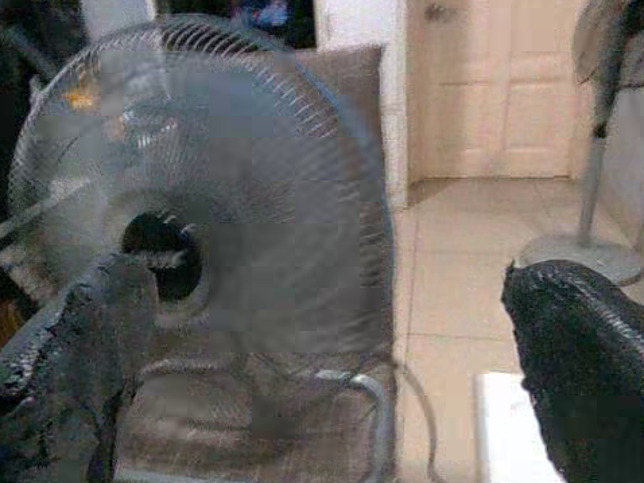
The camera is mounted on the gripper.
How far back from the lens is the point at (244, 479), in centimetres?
~61.2 centimetres
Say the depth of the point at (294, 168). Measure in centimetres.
~45.0 centimetres
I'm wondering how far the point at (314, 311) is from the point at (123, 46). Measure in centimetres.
~29.0 centimetres
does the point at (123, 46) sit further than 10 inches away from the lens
yes
